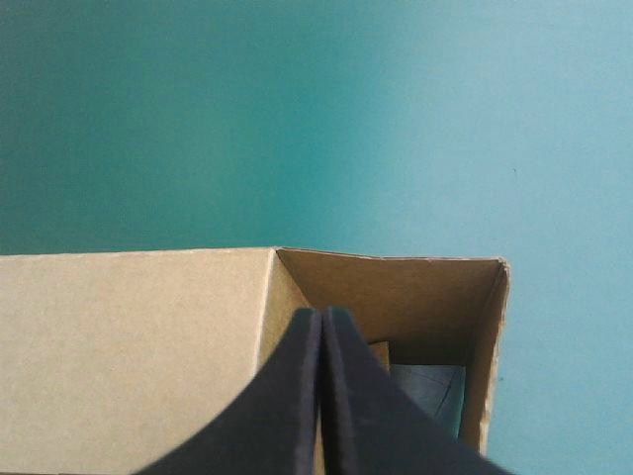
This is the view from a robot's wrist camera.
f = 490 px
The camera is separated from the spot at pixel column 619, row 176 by 40 centimetres.
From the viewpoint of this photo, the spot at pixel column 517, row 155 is 42 centimetres away.
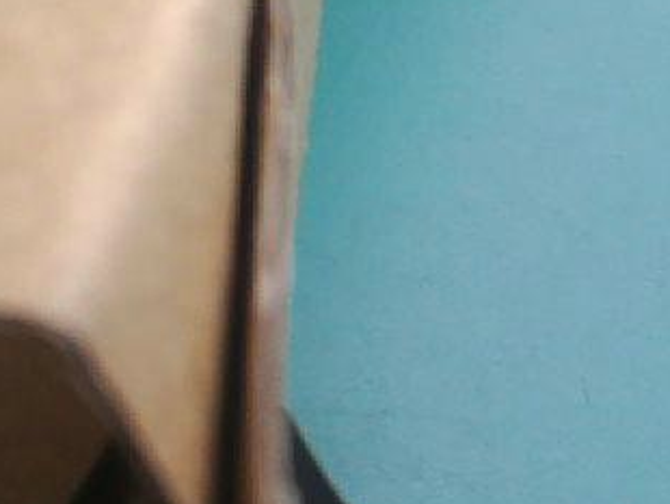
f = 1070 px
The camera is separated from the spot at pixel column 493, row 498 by 27 centimetres.
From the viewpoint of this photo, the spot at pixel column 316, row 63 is 32 centimetres away.
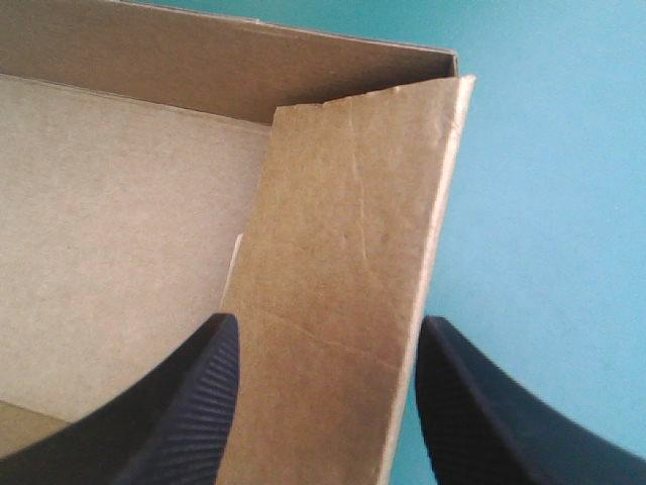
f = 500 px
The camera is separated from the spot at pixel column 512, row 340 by 24 centimetres.
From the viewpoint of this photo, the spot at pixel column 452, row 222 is 25 centimetres away.
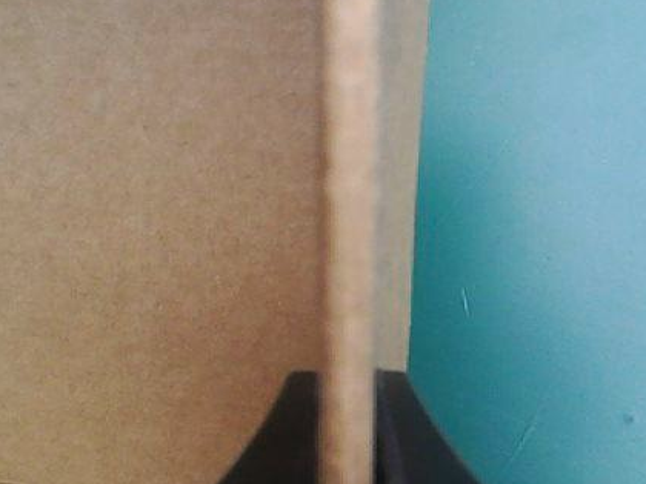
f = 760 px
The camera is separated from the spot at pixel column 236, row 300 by 17 centimetres.
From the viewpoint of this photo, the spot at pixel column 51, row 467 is 18 centimetres away.
